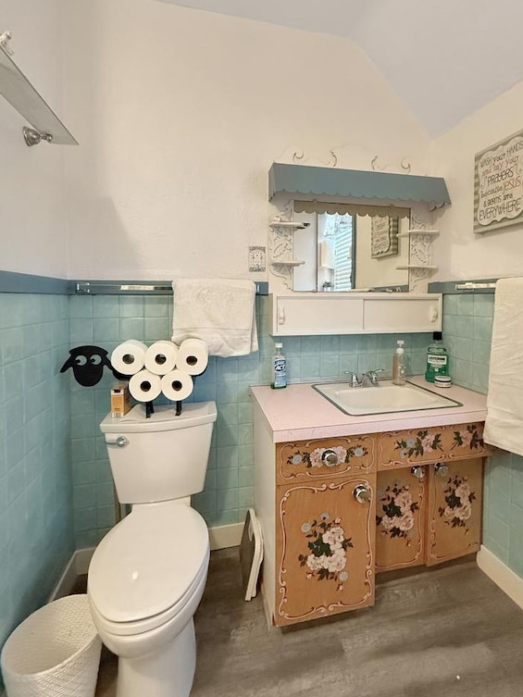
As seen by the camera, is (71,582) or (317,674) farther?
(71,582)

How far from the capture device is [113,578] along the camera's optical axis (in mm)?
1009

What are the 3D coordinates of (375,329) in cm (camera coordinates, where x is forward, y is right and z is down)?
(166, 57, -10)

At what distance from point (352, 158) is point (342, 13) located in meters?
0.61

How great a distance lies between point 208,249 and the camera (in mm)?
1582

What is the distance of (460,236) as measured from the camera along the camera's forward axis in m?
1.60

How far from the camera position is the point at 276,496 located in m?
1.22

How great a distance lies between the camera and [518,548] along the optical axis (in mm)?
1389

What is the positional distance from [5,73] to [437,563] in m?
2.27

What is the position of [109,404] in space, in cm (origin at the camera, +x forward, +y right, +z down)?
(159, -69, 25)

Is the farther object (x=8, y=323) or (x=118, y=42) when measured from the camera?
(x=118, y=42)

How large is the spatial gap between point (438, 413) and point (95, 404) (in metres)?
1.47

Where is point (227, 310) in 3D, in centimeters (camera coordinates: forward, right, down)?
(150, -15, -17)

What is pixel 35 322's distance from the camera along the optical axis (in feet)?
3.98

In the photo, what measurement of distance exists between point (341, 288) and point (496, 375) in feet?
2.53

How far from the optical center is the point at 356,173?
152cm

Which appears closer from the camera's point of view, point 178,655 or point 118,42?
point 178,655

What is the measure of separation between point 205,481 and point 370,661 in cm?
93

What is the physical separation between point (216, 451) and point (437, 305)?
1.36 m

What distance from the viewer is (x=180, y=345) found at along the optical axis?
4.68ft

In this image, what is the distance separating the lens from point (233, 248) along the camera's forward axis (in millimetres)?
1600
